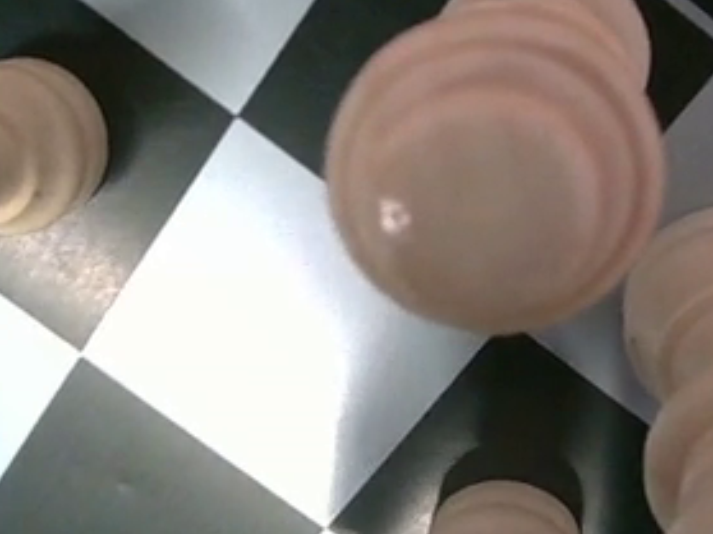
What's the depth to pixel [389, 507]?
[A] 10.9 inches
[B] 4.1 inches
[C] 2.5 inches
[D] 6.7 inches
[B]
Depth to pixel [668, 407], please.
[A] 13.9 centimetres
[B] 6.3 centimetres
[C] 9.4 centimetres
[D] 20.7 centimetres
[B]
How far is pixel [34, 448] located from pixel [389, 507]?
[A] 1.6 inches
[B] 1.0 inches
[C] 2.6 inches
[A]
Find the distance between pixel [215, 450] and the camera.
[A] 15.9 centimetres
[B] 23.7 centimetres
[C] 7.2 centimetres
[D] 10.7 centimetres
[D]
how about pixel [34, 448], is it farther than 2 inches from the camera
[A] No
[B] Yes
[B]
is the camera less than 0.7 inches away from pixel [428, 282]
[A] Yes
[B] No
[B]
